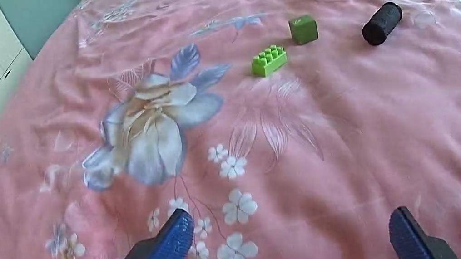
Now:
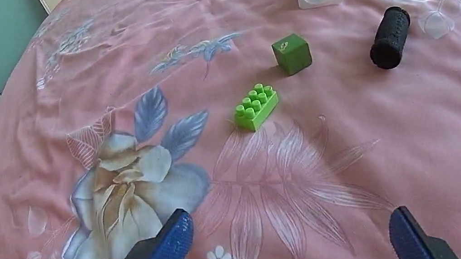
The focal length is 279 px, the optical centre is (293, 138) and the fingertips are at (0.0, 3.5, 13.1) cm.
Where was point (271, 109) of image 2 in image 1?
[281, 64]
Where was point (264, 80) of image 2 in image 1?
[278, 44]
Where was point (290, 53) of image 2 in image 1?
[301, 27]
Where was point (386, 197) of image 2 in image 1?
[355, 122]
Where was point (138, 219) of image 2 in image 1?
[160, 129]
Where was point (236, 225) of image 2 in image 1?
[237, 131]
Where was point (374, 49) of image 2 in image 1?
[365, 28]
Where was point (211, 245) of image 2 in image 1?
[214, 143]
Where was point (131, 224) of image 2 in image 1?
[153, 132]
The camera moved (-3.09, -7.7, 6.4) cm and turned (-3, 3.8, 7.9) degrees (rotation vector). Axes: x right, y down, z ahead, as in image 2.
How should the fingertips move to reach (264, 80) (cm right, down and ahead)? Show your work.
Match in image 1: (278, 44)
Lens distortion: too large to triangulate
Depth by eye ≈ 28.9 cm
Right of the camera = (x - centre x) * depth / focal length = (264 - 293) * 28.9 / 279 = -3.0 cm
Down from the camera = (y - centre y) * depth / focal length = (80 - 138) * 28.9 / 279 = -6.0 cm
From the fingertips = (right, down, depth) - fingertips = (-3.0, -6.0, 28.9) - (0.0, 3.5, 13.1) = (-3.0, -9.5, 15.8) cm
Would the fingertips close on that exact spot? no
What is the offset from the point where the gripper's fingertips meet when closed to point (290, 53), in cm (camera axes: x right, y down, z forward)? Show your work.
Match in image 1: (301, 27)
Lens distortion: too large to triangulate
Depth by eye ≈ 27.2 cm
Right of the camera ≈ -0.3 cm
Down from the camera ≈ -8.6 cm
From the fingertips = (right, down, depth) - fingertips = (-0.3, -8.6, 27.2) - (0.0, 3.5, 13.1) = (-0.3, -12.1, 14.1) cm
Would the fingertips close on that exact spot? no
